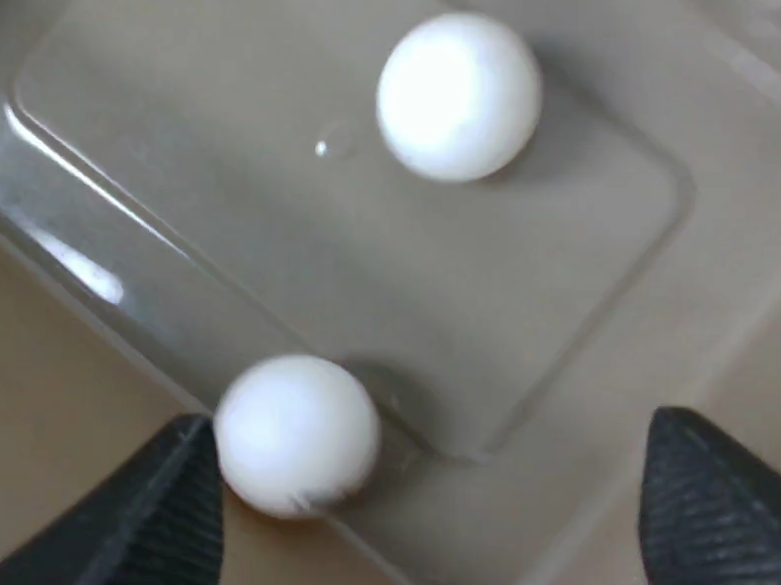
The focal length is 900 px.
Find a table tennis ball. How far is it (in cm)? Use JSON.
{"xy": [461, 81], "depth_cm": 20.9}
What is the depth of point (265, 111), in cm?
25.1
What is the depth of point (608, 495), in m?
0.24
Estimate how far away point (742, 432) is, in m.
0.22
